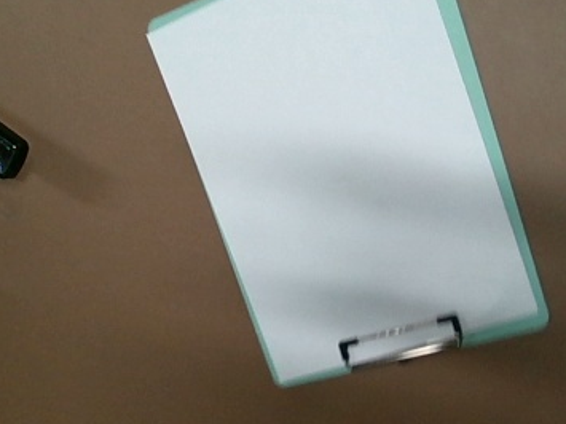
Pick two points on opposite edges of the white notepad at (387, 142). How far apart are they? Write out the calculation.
Real size ≈ 22.0 cm
Endpoints: (209, 196), (488, 113)
Size in the image = sqrt((488 - 209)^2 + (196 - 113)^2) = 291 px
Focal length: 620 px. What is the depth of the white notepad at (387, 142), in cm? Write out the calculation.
Distance from the camera = focal length * real size / size in the image = 620 * 22.0 / 291 = 46.9 cm
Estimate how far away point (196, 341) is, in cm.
52.5
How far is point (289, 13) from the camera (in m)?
0.45
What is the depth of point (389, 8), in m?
0.43
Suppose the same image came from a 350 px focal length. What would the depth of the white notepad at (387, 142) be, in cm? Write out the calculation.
Distance from the camera = focal length * real size / size in the image = 350 * 22.0 / 291 = 26.5 cm
